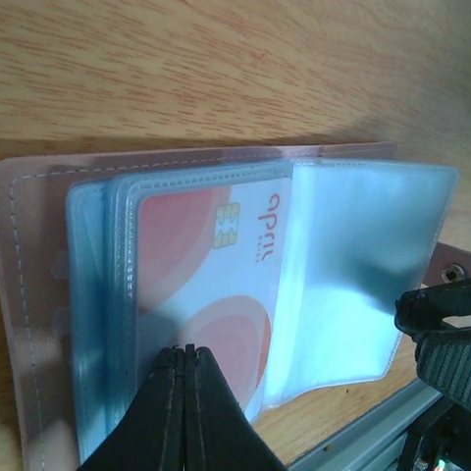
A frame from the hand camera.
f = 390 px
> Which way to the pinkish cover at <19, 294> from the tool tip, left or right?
left
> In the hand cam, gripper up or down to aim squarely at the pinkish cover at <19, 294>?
up
